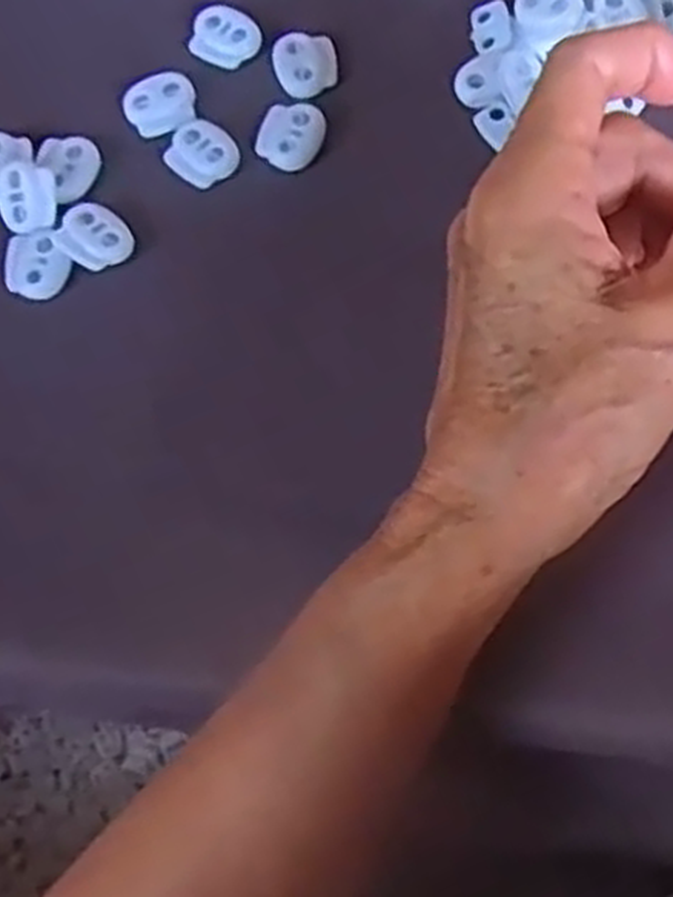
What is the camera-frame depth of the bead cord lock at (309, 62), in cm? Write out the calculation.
Edges: (303, 32), (303, 100)
Physical span across the line of sight ~ 2.2 cm
Span in pixels = 100 - 32 = 68 px
Focal length ~ 1050 px
Distance = focal length * physical span / span in pixels = 1050 * 2.2 / 68 = 34.0 cm
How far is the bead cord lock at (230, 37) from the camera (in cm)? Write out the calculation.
Edges: (192, 21), (260, 48)
Physical span across the line of sight ~ 2.3 cm
Span in pixels = sqrt((260 - 192)**2 + (48 - 21)**2) = 73 px
Distance = focal length * physical span / span in pixels = 1050 * 2.3 / 73 = 33.1 cm
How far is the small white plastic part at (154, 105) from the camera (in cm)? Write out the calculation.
Edges: (127, 120), (194, 87)
Physical span across the line of sight ~ 2.4 cm
Span in pixels = sqrt((194 - 127)**2 + (120 - 87)**2) = 75 px
Distance = focal length * physical span / span in pixels = 1050 * 2.4 / 75 = 33.6 cm
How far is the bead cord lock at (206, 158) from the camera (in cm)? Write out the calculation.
Edges: (175, 131), (232, 175)
Physical span across the line of sight ~ 2.2 cm
Span in pixels = sqrt((232 - 175)**2 + (175 - 131)**2) = 72 px
Distance = focal length * physical span / span in pixels = 1050 * 2.2 / 72 = 32.1 cm
